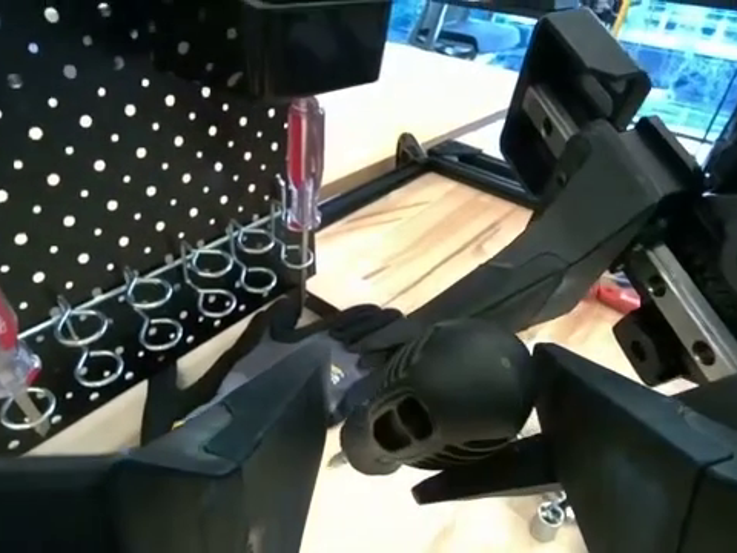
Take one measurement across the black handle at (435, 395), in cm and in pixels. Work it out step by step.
Physical size ≈ 3.0 cm
Endpoints: (429, 328), (442, 467)
Apparent size = √((442 − 429)² + (467 − 328)²) = 140 px
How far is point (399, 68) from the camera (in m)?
1.20
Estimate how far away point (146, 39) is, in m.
0.27
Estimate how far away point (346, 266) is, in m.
0.54
